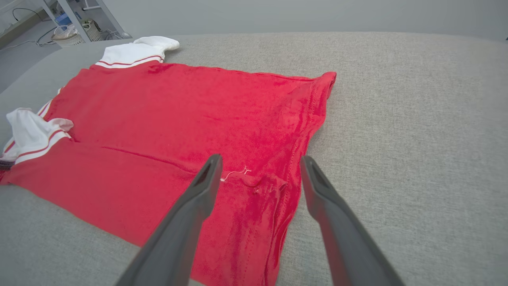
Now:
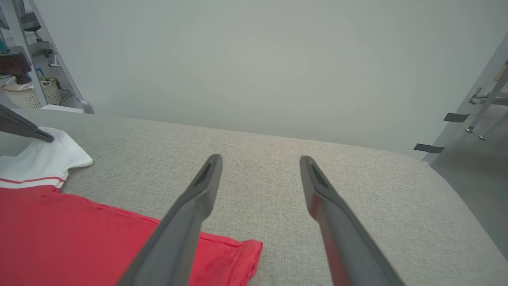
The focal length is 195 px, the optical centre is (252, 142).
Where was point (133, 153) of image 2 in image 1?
[187, 62]
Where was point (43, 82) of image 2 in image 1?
[83, 25]
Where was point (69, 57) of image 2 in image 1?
out of view
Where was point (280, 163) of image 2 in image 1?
[341, 54]
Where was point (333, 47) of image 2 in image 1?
out of view
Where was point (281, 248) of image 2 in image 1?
[349, 128]
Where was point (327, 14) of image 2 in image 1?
out of view
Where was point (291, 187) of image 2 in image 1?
[356, 75]
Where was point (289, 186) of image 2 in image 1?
[353, 75]
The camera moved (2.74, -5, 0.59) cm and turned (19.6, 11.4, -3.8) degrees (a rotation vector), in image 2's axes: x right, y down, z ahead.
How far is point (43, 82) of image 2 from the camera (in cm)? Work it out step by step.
Match in image 1: (83, 25)
Lens distortion: too large to triangulate
Depth ~ 120.1 cm
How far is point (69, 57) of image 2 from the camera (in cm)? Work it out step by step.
Match in image 1: out of view, so can't triangulate
Depth ~ 64.9 cm
